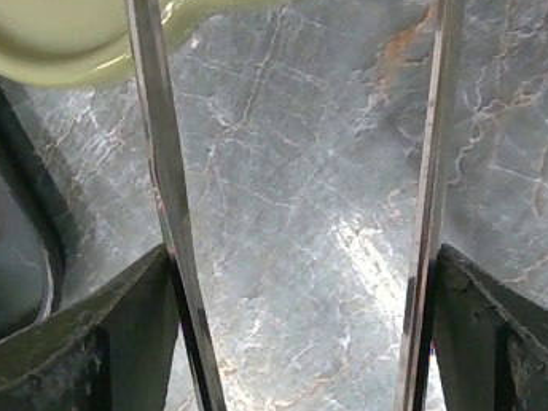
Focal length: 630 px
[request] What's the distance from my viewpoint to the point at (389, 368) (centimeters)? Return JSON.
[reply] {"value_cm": 23.5}
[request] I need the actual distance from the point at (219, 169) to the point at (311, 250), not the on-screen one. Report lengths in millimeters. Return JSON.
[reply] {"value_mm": 49}
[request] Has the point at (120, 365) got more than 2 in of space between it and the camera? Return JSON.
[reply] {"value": true}
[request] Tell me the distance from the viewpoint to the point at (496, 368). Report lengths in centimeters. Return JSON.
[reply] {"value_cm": 9.6}
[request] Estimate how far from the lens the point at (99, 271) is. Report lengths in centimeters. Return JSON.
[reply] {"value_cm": 28.7}
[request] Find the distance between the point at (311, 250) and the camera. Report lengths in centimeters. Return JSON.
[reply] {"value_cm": 23.9}
